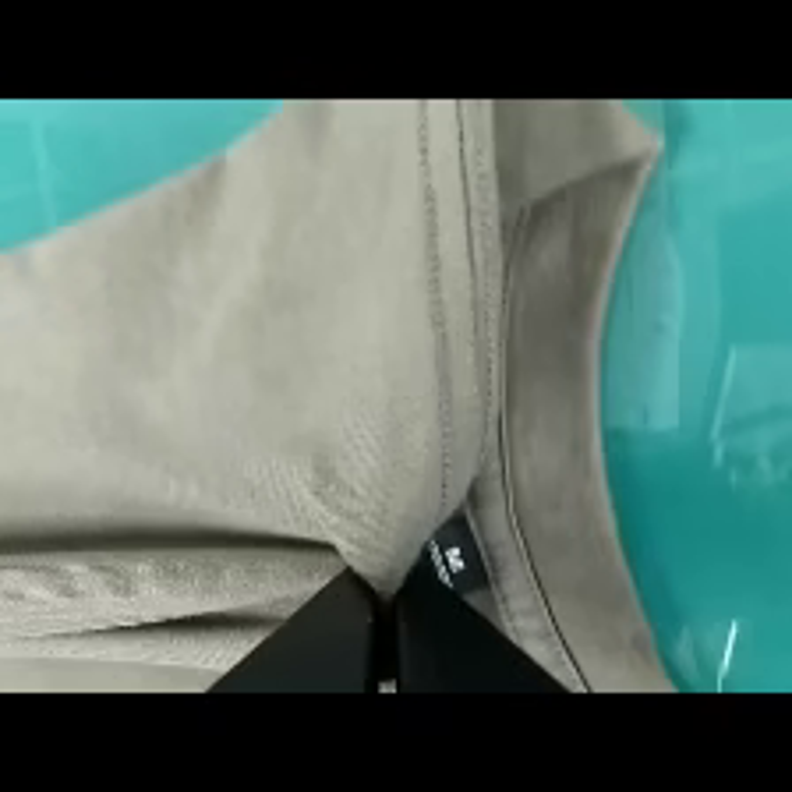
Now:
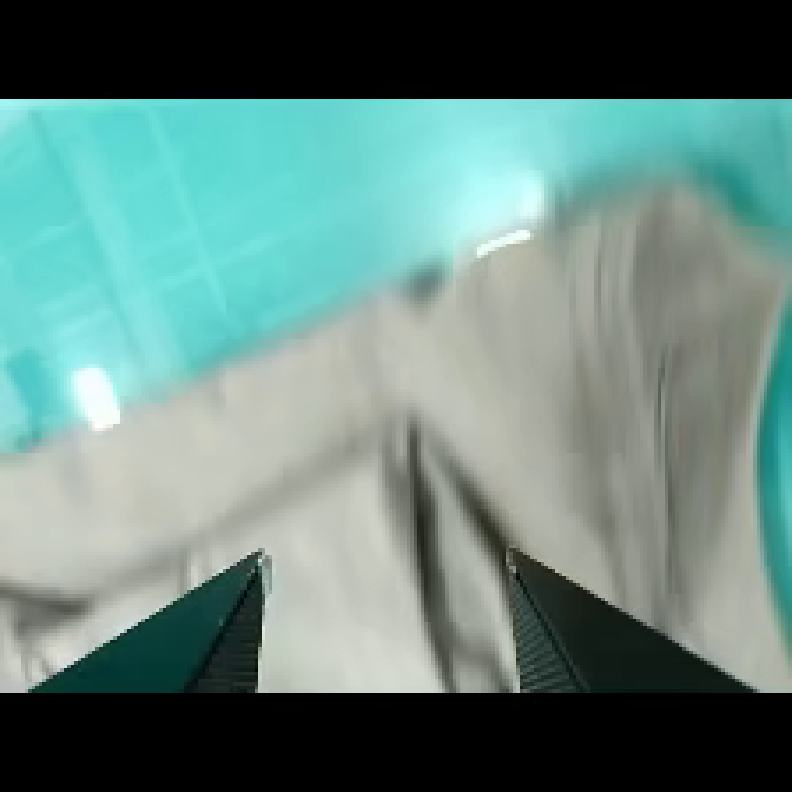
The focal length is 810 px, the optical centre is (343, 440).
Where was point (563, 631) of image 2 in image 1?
on the gripper
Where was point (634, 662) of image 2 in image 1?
on the gripper
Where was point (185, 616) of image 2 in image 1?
on the gripper
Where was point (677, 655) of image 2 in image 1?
on the gripper
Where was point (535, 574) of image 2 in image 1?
on the gripper
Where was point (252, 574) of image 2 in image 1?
on the gripper
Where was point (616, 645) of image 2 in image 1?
on the gripper
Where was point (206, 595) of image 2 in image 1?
on the gripper
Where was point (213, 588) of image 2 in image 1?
on the gripper
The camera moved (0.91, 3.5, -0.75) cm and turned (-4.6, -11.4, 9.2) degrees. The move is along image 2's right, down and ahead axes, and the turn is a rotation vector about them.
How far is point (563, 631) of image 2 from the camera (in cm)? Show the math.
Match in image 1: it moves with the camera, so can't triangulate
Depth: about 12.7 cm
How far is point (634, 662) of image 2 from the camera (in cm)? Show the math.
Match in image 1: it moves with the camera, so can't triangulate
Depth: about 11.2 cm
